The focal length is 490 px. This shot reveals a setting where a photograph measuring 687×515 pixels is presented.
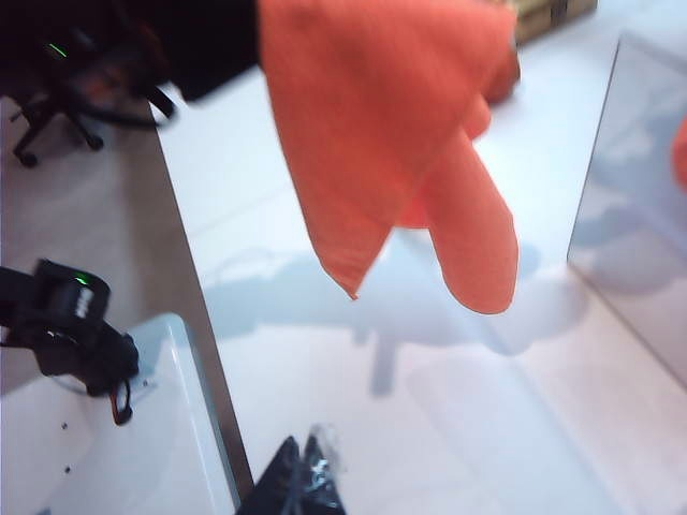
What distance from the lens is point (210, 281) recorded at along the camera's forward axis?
582 millimetres

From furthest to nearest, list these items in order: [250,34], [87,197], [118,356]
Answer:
[87,197], [118,356], [250,34]

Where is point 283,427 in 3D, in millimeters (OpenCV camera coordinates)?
(-60, 156, 445)

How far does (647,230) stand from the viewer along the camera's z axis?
339mm

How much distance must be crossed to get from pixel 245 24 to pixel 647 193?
27.3cm

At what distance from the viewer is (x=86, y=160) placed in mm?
2346

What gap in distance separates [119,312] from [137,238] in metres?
0.34

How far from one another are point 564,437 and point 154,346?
1.385ft

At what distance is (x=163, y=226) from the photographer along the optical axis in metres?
1.89

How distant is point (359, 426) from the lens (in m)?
0.43

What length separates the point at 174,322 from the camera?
56.9 cm

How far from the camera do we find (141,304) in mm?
1676

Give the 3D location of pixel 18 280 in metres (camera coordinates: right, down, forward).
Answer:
(-0.288, 0.022, 0.427)

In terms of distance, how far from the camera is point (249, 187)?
672mm

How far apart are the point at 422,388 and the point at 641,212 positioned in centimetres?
22.1

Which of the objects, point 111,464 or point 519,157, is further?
point 519,157

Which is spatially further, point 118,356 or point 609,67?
point 609,67

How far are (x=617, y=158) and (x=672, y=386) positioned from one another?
0.607 ft

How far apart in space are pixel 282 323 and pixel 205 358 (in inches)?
4.46

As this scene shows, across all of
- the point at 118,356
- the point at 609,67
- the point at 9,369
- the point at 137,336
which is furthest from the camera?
the point at 9,369

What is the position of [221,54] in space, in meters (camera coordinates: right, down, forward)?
(-0.058, -0.091, 0.221)

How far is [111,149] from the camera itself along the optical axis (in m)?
2.34

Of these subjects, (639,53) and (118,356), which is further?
(118,356)
